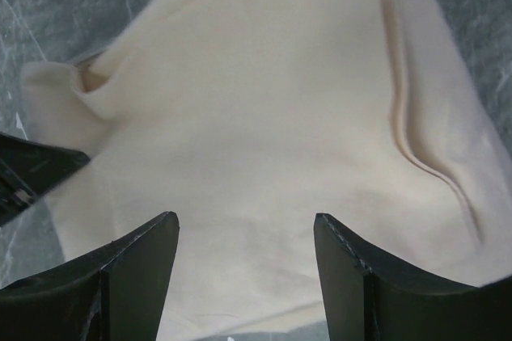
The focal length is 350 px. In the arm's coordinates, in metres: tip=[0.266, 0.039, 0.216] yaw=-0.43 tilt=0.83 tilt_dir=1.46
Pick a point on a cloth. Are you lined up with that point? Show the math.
Cloth: at (273, 107)
Spot straight below the gripper: (319, 178)
Gap right in the image ≈ -0.042 m
Gap up in the image ≈ 0.065 m
Image right, in the arm's axes = (cos(yaw), sin(yaw)) = (cos(-0.43), sin(-0.43)) = (0.909, -0.417)
Image up, in the arm's axes = (-sin(yaw), cos(yaw)) = (0.417, 0.909)
Move = gap right × image right + gap up × image up = -0.042 × (0.909, -0.417) + 0.065 × (0.417, 0.909) = (-0.011, 0.077) m
Goal = tip + move = (0.266, 0.039) + (-0.011, 0.077) = (0.255, 0.116) m
Distance to move = √((-0.011)² + 0.077²) = 0.078 m
Lined up (within 0.02 m)? 0.078 ≥ 0.02, so no
